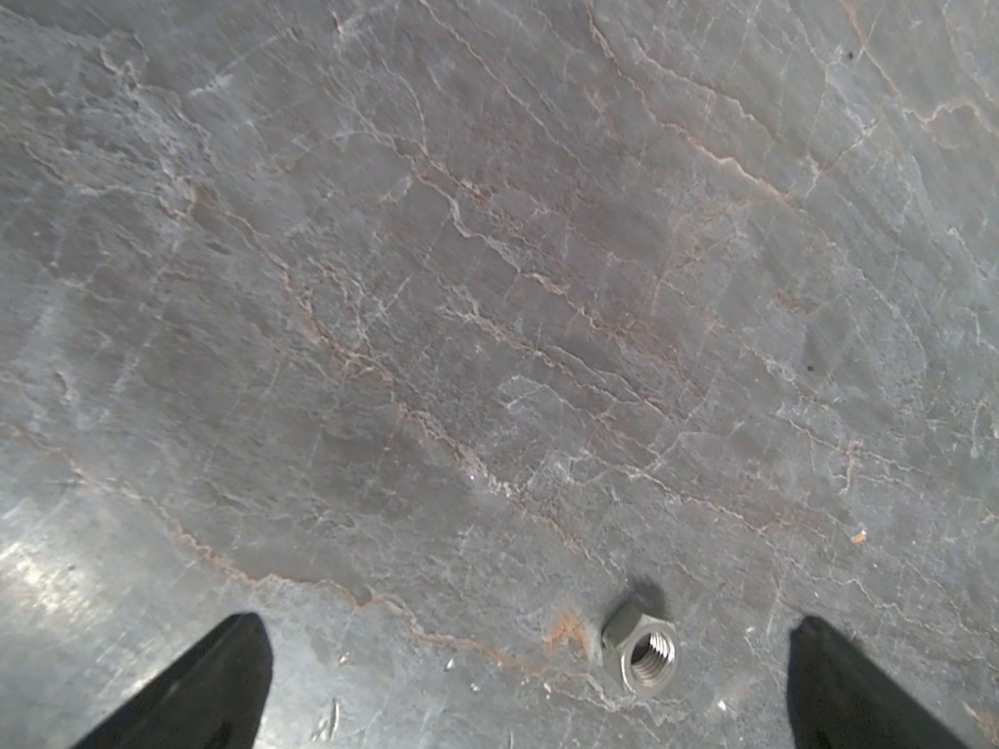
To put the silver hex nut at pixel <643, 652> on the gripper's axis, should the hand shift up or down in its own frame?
Down.
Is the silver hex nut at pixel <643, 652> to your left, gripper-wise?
no
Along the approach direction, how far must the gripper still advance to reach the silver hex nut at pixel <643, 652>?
Approx. 0.058 meters.
